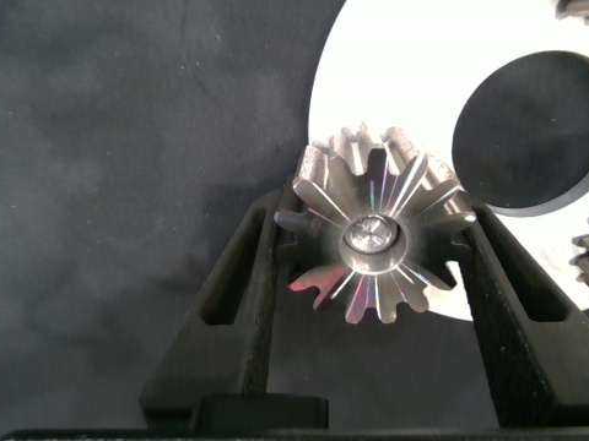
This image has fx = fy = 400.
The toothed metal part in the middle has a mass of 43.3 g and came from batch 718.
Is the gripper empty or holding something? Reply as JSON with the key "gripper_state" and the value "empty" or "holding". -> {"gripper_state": "holding"}
Please report the distance between the lens and pixel (457,192). -> 0.095 m, roughly.
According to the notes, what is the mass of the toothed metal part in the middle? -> Its mass is 43.3 g.
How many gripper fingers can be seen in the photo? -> There are two gripper fingers.
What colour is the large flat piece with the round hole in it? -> White
